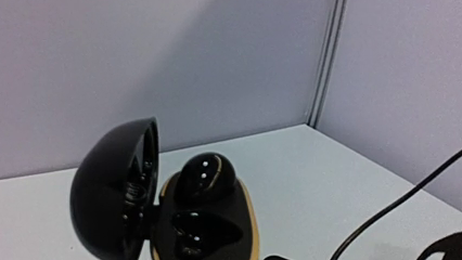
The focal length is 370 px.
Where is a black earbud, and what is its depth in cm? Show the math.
Position in the image: (207, 177)
Opposite edges: (178, 179), (235, 179)
Size in the image = 235 - 178 = 57 px
Real size ≈ 1.3 cm
Depth = focal length × real size / size in the image = 370 × 1.3 / 57 = 8.4 cm
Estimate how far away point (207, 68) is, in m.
0.785
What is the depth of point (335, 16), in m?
0.977
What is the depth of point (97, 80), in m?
0.643
